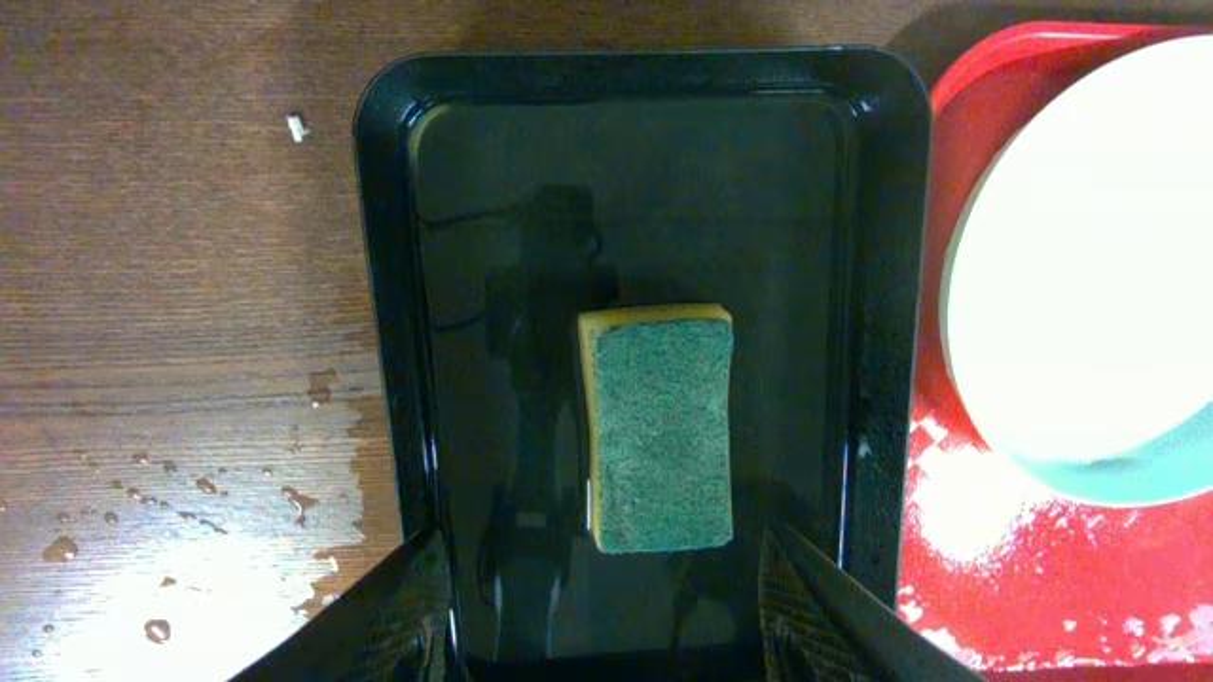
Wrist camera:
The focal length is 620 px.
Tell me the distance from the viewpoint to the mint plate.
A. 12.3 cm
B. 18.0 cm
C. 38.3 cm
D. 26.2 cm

D.

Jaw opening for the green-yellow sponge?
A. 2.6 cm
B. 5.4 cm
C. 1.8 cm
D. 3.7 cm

B.

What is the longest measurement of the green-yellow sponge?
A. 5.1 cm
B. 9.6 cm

B.

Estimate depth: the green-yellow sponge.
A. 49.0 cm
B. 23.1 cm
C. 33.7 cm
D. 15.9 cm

B.

